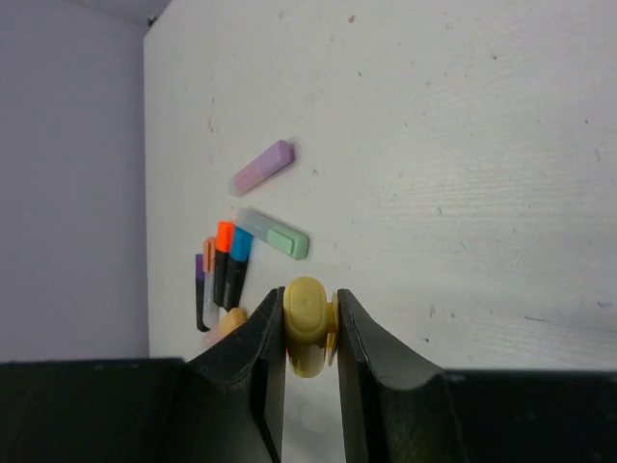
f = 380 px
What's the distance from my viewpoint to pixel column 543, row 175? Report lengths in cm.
19.5 centimetres.
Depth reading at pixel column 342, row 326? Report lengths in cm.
11.7 centimetres.
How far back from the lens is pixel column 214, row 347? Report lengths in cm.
9.1 centimetres.
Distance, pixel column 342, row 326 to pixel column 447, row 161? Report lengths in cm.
16.0 centimetres.
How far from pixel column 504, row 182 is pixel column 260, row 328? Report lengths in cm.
17.1 centimetres.
